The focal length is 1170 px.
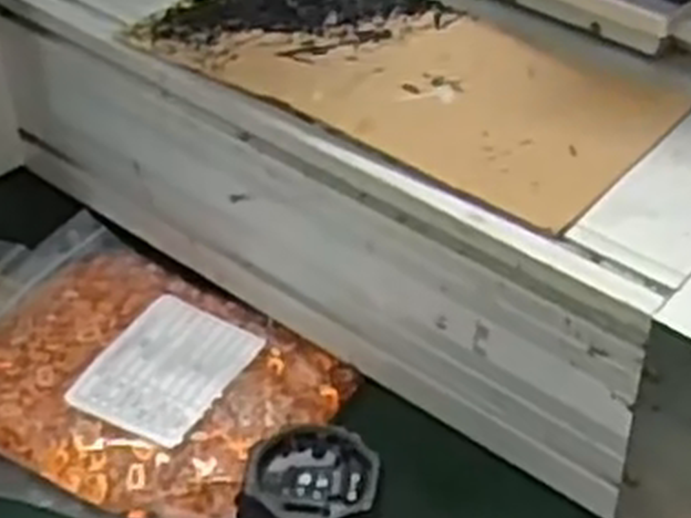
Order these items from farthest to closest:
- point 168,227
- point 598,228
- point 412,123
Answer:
point 168,227 → point 412,123 → point 598,228

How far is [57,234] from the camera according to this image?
2.164ft

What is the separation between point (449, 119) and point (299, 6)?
11.2 cm

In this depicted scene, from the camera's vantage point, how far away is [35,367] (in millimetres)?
565

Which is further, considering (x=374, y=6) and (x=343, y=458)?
(x=374, y=6)

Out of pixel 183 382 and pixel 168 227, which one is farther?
pixel 168 227

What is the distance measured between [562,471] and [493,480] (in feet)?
0.174

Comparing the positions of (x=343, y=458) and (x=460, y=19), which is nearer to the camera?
(x=343, y=458)

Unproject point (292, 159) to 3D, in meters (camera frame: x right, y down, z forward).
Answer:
(-0.023, -0.044, 0.517)

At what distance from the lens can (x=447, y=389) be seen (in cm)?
52.7

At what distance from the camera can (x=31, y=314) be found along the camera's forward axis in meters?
0.596

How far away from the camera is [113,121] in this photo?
0.600m

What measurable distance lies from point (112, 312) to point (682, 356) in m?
0.297

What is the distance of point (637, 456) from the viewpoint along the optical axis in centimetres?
45.7

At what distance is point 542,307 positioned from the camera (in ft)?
1.471

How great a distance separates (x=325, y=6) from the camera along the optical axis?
56.9 cm

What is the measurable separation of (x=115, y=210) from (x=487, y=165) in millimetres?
256

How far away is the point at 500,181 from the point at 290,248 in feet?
0.405

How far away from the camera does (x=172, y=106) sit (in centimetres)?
56.1

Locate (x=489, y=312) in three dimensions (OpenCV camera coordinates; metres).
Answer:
(0.059, 0.022, 0.474)

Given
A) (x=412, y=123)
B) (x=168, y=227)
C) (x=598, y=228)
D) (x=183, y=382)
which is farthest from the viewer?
(x=168, y=227)

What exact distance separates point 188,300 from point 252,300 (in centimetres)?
3.4

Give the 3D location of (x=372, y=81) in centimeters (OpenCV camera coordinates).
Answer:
(1.2, -7.9, 52.0)
